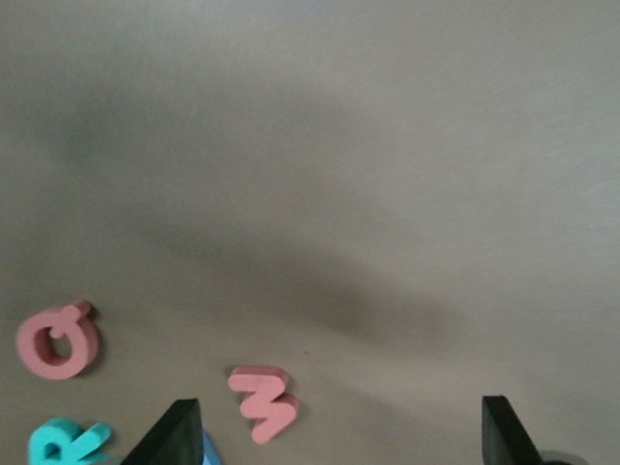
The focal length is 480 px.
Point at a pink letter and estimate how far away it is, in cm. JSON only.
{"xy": [262, 400], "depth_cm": 21.4}
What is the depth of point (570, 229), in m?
0.203
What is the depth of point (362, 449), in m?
0.224
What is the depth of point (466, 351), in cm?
21.4
